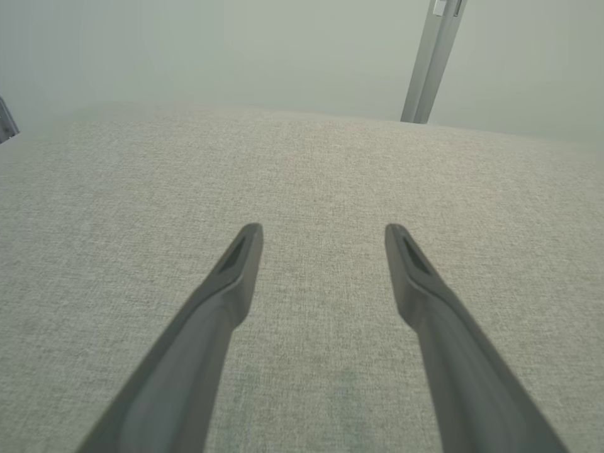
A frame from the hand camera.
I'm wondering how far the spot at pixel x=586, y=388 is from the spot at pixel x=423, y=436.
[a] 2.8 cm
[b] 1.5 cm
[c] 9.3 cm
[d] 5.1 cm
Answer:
c
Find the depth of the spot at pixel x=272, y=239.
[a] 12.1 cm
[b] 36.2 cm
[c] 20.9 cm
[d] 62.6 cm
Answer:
c
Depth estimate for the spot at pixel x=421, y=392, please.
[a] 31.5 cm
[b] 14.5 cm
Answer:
b
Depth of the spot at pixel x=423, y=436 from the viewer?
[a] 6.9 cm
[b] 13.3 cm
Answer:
b
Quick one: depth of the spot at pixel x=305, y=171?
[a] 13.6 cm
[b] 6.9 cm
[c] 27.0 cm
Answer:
c
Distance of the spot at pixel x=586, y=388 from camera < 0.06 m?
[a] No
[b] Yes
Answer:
a
